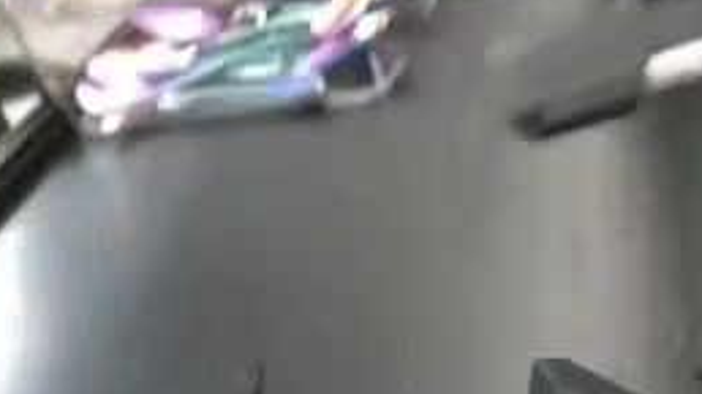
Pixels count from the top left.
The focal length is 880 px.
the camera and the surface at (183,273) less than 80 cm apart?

Yep

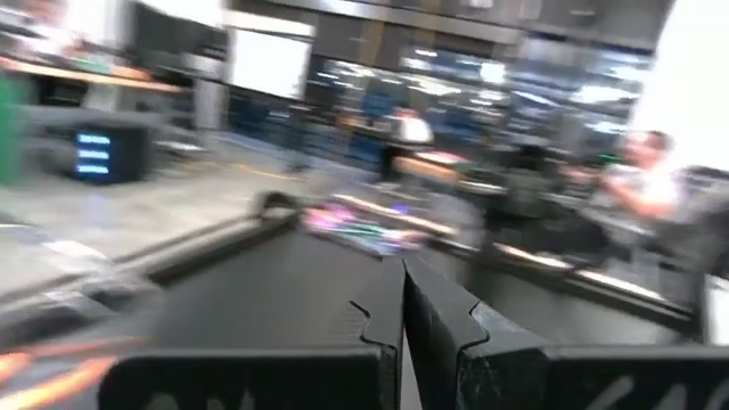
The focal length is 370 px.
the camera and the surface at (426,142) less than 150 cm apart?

Nope

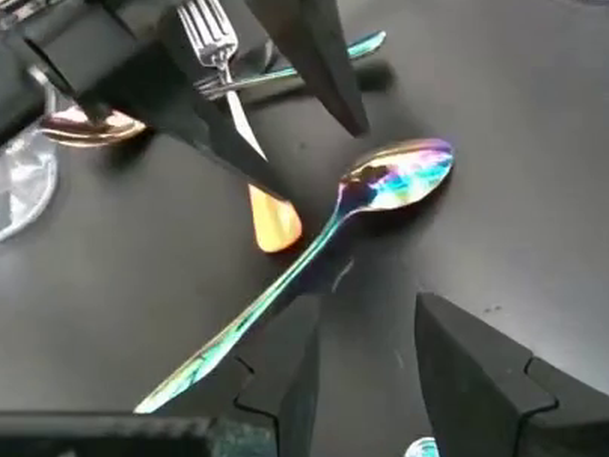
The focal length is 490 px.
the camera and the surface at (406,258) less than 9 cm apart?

Nope

